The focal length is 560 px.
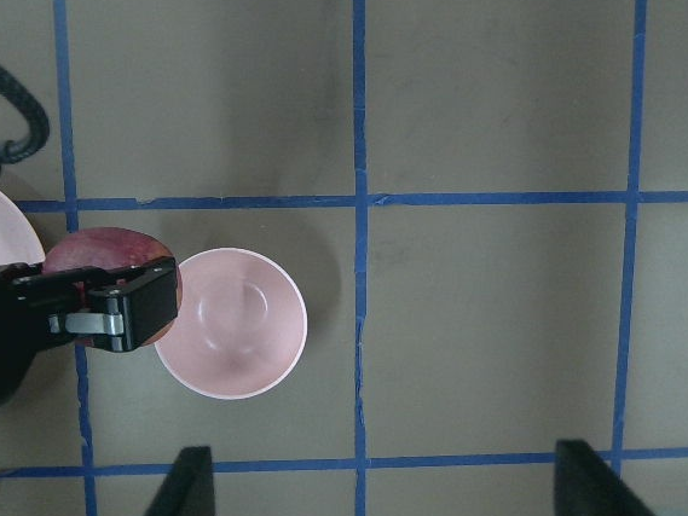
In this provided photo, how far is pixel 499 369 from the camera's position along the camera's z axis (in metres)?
0.508

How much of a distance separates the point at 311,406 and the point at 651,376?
312 millimetres

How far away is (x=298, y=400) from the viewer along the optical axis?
505 mm

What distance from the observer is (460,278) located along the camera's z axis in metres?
0.495

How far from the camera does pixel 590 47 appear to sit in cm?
47.3

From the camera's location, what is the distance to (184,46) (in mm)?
458

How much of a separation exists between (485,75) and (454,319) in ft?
0.693

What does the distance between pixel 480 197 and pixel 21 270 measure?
0.359m

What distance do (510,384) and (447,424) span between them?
68 millimetres

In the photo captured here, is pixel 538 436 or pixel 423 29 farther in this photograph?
pixel 538 436

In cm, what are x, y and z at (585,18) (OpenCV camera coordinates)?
(20.2, -20.0, 46.9)

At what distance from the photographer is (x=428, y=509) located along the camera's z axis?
0.524 m

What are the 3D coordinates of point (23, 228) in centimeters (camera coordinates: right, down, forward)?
(-26.0, -2.4, 45.1)

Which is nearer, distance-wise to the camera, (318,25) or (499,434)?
(318,25)

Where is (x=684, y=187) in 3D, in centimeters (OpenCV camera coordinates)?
(29.9, -6.1, 49.3)

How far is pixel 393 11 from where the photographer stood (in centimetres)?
46.2

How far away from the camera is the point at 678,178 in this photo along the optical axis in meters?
0.492

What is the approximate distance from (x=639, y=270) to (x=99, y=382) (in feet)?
1.603

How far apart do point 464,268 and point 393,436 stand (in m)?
0.166

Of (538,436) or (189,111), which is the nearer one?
(189,111)

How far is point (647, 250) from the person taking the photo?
19.67 inches
